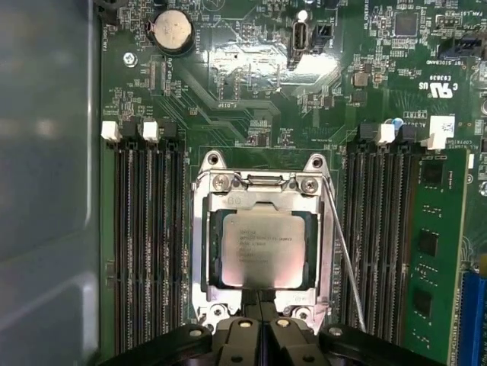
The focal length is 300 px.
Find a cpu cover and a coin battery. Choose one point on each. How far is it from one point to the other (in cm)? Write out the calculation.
Cpu cover: pixel (262, 200), depth: about 15.7 cm
Coin battery: pixel (171, 30), depth: about 15.5 cm
Gap in the image plane: about 9.9 cm
Depth gap = 15.7 - 15.5 = 0.2 cm
Total distance = sqrt(gap in the image plane^2 + depth gap^2) = sqrt(9.9^2 + 0.2^2) = 9.9 cm
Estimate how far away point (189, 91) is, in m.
0.162
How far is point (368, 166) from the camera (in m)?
0.158
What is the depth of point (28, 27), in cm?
11.2
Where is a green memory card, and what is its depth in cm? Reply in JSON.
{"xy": [431, 267], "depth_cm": 14.3}
